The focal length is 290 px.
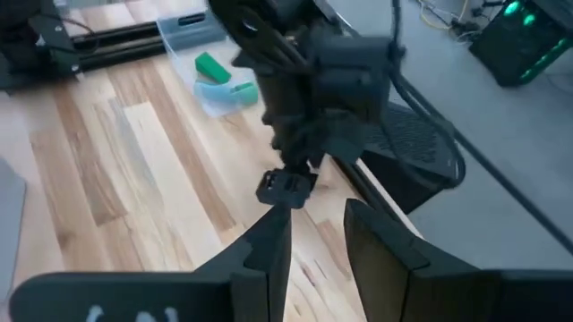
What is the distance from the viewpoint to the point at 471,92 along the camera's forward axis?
2041 mm

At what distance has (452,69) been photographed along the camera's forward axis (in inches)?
84.55

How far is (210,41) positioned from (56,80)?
0.277 metres

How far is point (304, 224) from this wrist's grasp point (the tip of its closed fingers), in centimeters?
32.8

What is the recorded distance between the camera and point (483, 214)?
4.924 feet

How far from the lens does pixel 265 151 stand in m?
0.484

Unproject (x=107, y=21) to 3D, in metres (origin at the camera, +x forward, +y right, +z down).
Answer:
(0.571, -0.365, -0.280)

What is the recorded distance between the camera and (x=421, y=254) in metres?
0.065

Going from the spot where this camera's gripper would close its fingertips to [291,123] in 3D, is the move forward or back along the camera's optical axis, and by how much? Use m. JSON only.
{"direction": "forward", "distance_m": 0.200}

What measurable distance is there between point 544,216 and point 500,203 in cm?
26.3

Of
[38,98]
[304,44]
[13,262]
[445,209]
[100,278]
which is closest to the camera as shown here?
[100,278]

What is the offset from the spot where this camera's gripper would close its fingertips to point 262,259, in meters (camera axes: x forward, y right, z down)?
(-0.047, -0.017, 0.002)

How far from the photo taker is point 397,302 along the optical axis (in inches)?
2.47

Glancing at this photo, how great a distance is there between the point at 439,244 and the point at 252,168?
4.074 ft

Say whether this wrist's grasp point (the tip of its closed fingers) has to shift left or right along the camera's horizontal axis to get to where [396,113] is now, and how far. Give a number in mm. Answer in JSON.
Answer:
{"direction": "right", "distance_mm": 346}

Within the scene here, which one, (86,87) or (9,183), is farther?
(86,87)

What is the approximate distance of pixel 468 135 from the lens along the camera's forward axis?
179.8 centimetres

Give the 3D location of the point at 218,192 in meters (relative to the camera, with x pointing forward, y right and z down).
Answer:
(0.432, -0.107, 0.046)

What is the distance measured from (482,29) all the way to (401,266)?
310.9cm

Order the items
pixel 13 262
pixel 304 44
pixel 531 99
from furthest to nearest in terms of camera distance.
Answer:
pixel 531 99
pixel 13 262
pixel 304 44

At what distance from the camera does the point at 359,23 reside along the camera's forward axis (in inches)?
90.72

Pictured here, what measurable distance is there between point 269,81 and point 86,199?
312 mm

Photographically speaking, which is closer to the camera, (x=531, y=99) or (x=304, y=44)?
(x=304, y=44)

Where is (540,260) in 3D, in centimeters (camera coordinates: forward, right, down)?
(141.6, 123.2, 48.8)

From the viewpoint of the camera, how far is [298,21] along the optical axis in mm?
255

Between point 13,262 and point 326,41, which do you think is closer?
point 326,41

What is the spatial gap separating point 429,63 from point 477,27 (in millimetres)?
824
